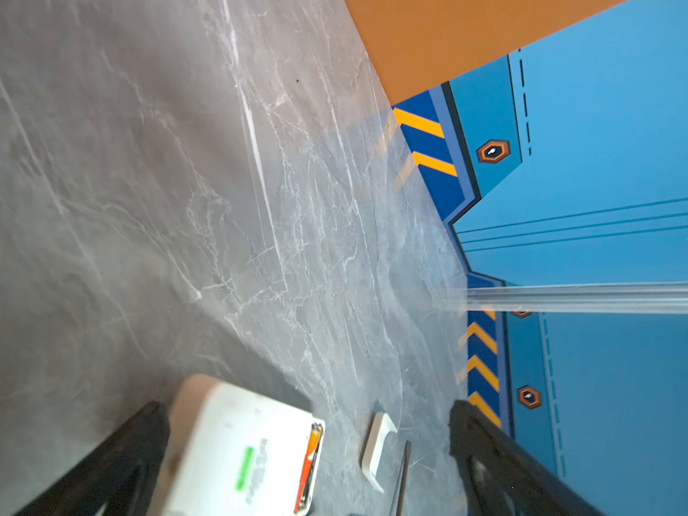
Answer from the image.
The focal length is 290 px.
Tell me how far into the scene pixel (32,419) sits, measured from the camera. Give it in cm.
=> 9.0 cm
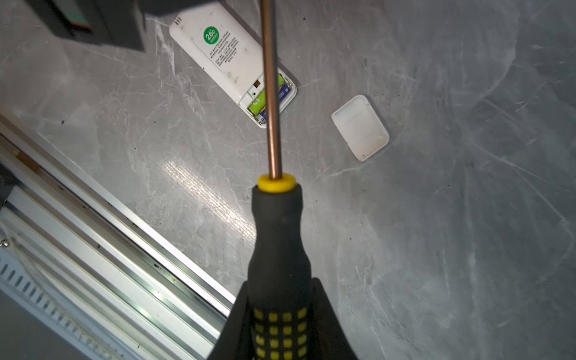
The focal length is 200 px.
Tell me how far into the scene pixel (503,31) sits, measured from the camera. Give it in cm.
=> 19.7 cm
